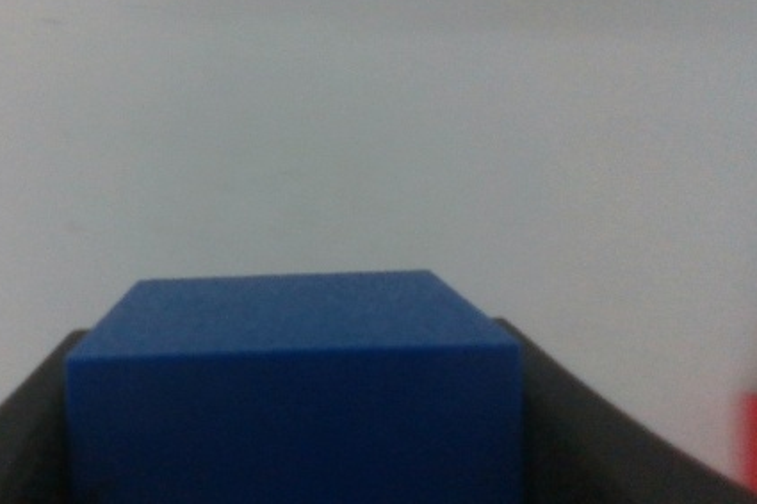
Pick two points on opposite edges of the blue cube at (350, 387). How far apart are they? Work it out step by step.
True size ≈ 5.3 cm
Opposite edges: (66, 387), (520, 387)
Apparent size = 520 - 66 = 454 px
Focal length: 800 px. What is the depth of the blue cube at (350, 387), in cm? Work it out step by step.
Distance from the camera = focal length * true size / apparent size = 800 * 5.3 / 454 = 9.3 cm
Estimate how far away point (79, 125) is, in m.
0.275
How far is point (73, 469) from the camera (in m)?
0.094
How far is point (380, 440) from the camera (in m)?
0.093
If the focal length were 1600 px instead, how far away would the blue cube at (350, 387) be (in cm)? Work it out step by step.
Distance from the camera = focal length * true size / apparent size = 1600 * 5.3 / 454 = 18.7 cm
